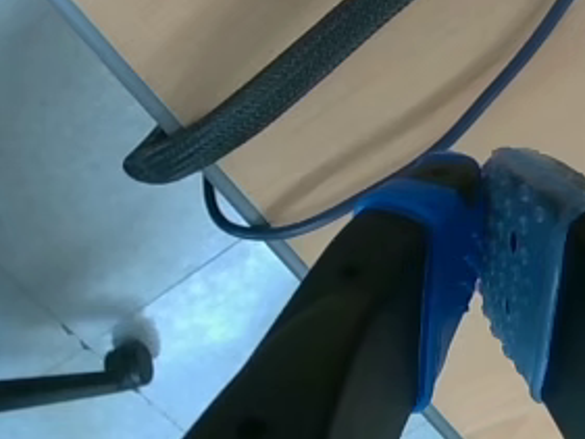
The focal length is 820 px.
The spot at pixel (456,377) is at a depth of 37.0 centimetres.
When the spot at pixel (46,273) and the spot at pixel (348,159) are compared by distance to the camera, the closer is the spot at pixel (348,159).
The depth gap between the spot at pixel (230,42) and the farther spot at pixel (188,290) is 90.8 centimetres.
